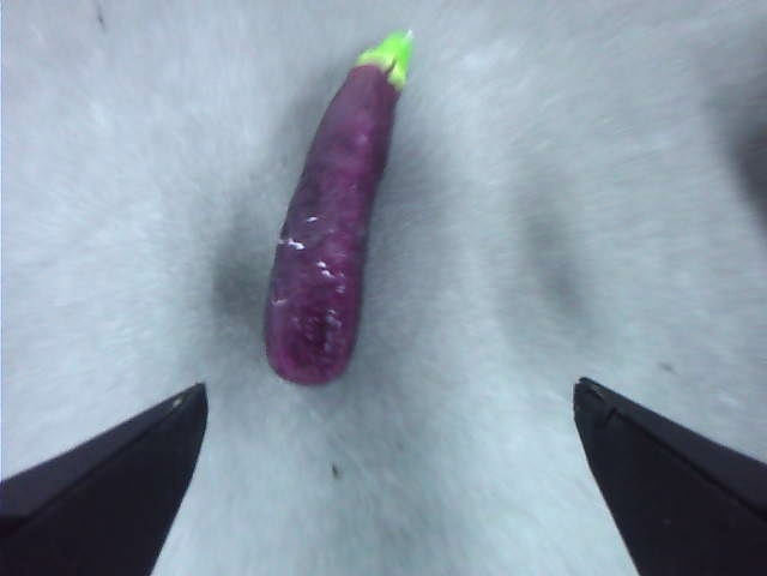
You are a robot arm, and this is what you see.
**Question:** What's the straight-line gap from fingertip to the eggplant @ (330, 234)? No need to be exact.
**Answer:** Distance from the fingertips to the eggplant @ (330, 234): 0.10 m.

